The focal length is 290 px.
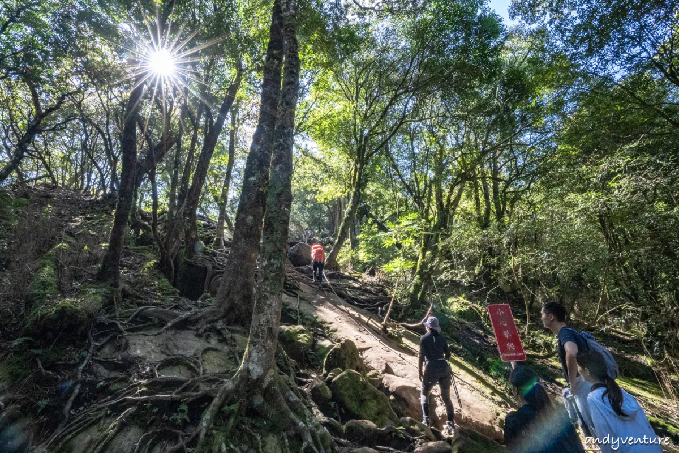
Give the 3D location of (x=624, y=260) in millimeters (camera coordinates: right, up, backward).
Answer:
(9613, -1155, -9719)

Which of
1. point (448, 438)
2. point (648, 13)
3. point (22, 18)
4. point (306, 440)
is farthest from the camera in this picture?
point (22, 18)

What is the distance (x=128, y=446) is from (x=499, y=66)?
14665 millimetres

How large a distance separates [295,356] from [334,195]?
1161cm

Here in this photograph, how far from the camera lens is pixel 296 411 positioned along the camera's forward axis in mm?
3822

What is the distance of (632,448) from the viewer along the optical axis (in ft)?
7.79

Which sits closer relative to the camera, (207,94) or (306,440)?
(306,440)

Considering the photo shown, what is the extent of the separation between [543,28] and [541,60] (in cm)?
112

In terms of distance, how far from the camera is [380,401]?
210 inches

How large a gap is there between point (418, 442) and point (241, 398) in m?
3.04

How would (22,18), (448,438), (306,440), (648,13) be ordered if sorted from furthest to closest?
(22,18), (648,13), (448,438), (306,440)

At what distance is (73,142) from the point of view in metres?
20.3

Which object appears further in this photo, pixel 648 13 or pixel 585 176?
pixel 585 176

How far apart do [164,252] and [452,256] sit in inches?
432

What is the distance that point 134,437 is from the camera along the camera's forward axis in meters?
3.08

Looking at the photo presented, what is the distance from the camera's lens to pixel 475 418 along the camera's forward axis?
18.4 feet

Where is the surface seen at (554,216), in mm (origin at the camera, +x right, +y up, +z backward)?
(8059, 371, -10781)

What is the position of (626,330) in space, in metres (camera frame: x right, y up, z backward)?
(10.78, -3.91, -10.84)

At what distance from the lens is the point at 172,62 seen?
831 centimetres

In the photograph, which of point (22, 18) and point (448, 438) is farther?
point (22, 18)

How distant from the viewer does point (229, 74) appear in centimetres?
909

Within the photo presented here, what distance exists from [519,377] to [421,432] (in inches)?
101

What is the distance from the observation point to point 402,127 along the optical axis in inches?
576
